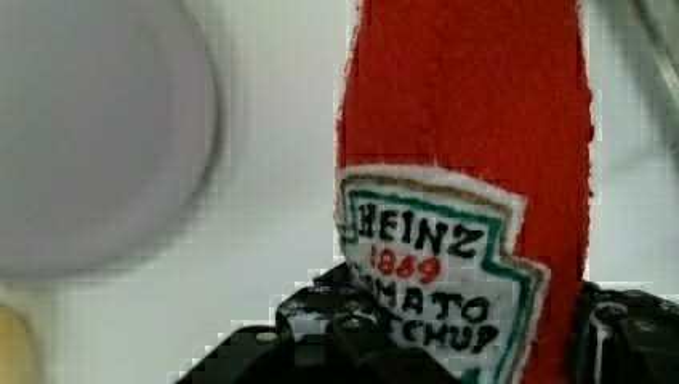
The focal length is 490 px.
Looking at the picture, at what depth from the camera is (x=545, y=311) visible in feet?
0.384

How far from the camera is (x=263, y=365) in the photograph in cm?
9.5

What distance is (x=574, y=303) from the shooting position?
12.0 centimetres

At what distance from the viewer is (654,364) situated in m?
0.086

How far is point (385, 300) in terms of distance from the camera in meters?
0.117

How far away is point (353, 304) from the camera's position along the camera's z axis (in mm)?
119
